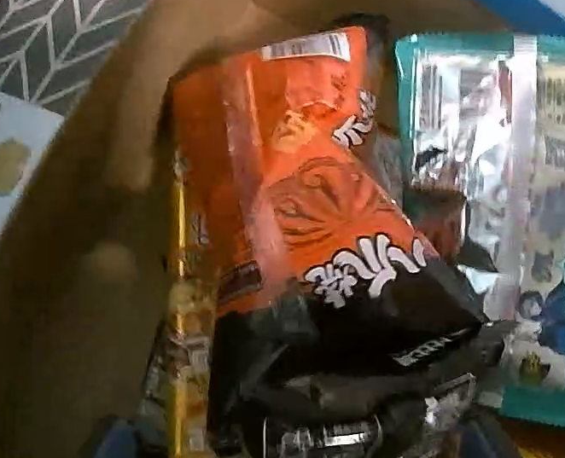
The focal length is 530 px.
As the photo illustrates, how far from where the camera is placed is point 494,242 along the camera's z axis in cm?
19.2

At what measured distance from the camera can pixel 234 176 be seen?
0.190m

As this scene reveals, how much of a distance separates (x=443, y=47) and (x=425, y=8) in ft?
0.210

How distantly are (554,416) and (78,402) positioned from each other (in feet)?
0.694

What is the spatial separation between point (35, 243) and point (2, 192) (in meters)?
0.099

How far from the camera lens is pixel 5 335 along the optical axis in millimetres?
177

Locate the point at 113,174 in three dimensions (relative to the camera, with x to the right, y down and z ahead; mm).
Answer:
(-75, -25, 223)

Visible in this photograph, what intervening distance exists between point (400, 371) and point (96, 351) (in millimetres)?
153

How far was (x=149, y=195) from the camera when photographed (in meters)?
0.260

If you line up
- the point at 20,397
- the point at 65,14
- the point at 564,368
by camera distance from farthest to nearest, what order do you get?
the point at 65,14
the point at 20,397
the point at 564,368

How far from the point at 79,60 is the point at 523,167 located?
24.4 cm

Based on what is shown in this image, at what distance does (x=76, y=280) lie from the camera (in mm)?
236

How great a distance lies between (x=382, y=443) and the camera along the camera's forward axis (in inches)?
5.45

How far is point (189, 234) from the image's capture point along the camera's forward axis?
21.4 cm

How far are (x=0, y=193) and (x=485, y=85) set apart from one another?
9.40 inches

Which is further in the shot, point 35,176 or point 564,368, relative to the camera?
point 564,368

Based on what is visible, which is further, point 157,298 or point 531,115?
point 157,298

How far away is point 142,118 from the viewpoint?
0.227m

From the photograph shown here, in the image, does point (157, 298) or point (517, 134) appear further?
point (157, 298)

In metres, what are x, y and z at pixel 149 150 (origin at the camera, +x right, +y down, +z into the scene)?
(-0.067, -0.040, 0.258)

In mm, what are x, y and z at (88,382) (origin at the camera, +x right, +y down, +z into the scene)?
(-92, 71, 228)

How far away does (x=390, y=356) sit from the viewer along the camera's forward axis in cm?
14.6

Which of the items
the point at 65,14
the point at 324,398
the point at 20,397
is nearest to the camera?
the point at 324,398
